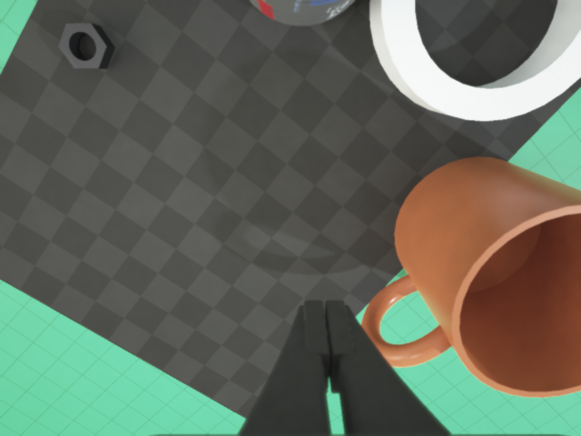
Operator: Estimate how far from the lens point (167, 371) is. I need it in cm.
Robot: 25.8 cm, roughly.
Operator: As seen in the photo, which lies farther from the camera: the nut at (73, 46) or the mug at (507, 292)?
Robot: The mug.
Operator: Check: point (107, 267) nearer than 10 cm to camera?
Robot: nope
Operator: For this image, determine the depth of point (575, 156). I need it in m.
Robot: Close to 0.213 m.
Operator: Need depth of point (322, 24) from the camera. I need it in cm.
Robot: About 18.8 cm.
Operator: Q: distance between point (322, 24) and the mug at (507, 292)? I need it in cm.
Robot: I'd say 17.9 cm.
